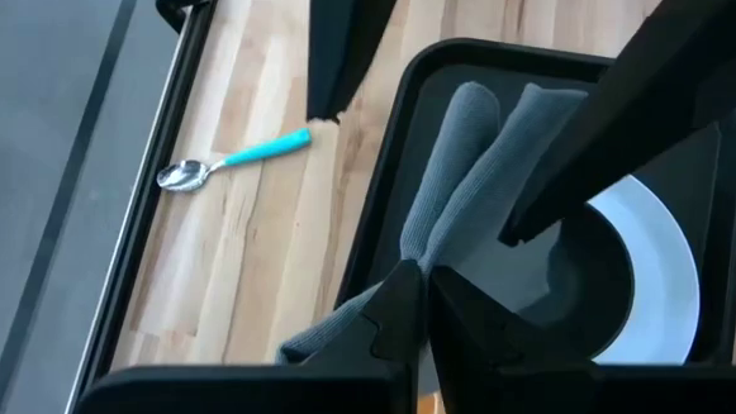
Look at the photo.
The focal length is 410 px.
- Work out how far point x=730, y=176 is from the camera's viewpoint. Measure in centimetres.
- 38.6cm
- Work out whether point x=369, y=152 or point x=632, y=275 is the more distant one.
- point x=369, y=152
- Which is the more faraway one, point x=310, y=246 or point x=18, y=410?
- point x=18, y=410
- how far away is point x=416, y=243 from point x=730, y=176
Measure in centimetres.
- 44.4cm
